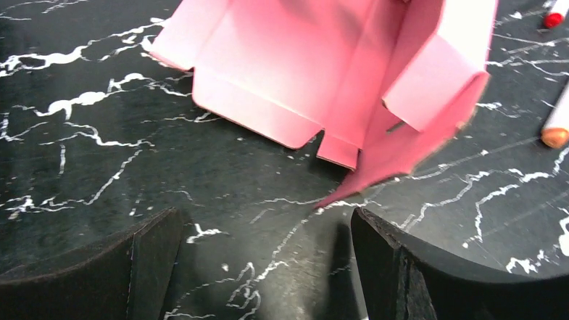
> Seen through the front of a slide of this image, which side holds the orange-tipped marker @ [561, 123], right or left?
Right.
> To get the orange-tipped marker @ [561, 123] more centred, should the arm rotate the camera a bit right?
Yes.
